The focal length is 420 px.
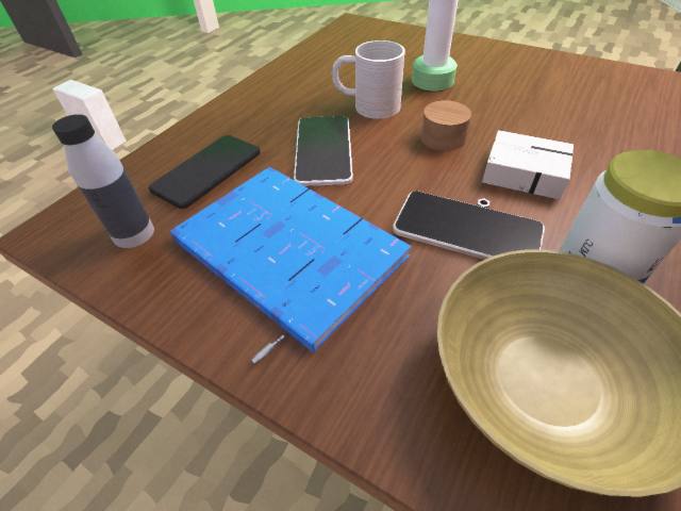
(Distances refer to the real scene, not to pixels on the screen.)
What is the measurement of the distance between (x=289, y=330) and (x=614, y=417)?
0.268 metres

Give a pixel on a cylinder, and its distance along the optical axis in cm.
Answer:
[445,125], 53.6 cm

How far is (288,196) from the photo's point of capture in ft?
1.606

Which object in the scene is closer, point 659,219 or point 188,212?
point 659,219

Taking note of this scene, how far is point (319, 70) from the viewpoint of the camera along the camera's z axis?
737mm

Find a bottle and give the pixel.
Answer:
(103, 182)

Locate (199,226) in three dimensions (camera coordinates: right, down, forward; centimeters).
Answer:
(-15.6, -3.2, 46.1)

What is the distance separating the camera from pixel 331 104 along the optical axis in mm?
657

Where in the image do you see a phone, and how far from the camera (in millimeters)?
[466, 227], 455 millimeters

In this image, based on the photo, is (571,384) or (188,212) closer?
(571,384)

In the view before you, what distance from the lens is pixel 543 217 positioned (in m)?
0.473

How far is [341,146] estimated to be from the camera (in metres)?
0.566

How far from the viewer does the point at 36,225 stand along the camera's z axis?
1.620 feet

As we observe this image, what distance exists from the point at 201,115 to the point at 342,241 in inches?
14.34

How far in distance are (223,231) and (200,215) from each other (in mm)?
41

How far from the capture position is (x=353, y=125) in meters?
0.615

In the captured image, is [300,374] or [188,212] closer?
[300,374]

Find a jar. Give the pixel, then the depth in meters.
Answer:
(631, 214), 0.323 meters

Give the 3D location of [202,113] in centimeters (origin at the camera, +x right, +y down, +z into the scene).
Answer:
(-21.6, -22.2, 65.3)

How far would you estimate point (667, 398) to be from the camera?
0.309 metres

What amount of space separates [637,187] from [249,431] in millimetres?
932
